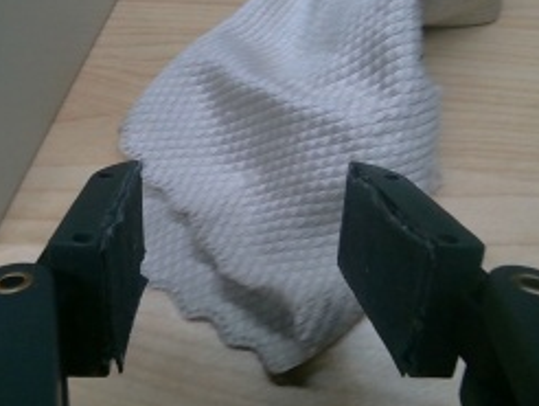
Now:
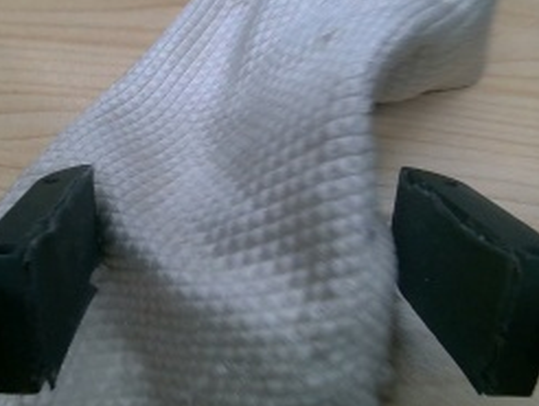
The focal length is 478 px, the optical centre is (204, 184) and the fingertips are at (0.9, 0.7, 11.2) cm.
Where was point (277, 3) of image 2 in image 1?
out of view
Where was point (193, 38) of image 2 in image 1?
out of view
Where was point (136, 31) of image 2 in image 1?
out of view
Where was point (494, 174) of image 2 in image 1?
[511, 76]
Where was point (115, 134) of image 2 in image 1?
[229, 44]
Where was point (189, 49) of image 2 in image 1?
[278, 0]
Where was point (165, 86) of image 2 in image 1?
[262, 22]
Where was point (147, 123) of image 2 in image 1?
[253, 40]
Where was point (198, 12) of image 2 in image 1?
out of view
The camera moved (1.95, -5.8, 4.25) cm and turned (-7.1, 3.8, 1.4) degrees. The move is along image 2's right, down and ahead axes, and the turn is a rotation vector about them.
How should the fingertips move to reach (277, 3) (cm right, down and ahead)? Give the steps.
Same point in image 1: out of view, so can't triangulate
Depth: about 11.3 cm
Right of the camera = (x - centre x) * depth / focal length = (277 - 204) * 11.3 / 478 = 1.7 cm
Down from the camera = (y - centre y) * depth / focal length = (3 - 184) * 11.3 / 478 = -4.3 cm
From the fingertips = (right, down, depth) - fingertips = (1.7, -4.3, 11.3) - (0.9, 0.7, 11.2) = (0.8, -5.0, 0.1) cm
Is that point where the fingertips would close? no
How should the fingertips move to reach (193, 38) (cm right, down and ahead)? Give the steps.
Same point in image 1: out of view, so can't triangulate
Depth: about 13.9 cm
Right of the camera = (x - centre x) * depth / focal length = (193 - 204) * 13.9 / 478 = -0.3 cm
Down from the camera = (y - centre y) * depth / focal length = (38 - 184) * 13.9 / 478 = -4.2 cm
From the fingertips = (right, down, depth) - fingertips = (-0.3, -4.2, 13.9) - (0.9, 0.7, 11.2) = (-1.2, -4.9, 2.7) cm
Is that point where the fingertips would close? no
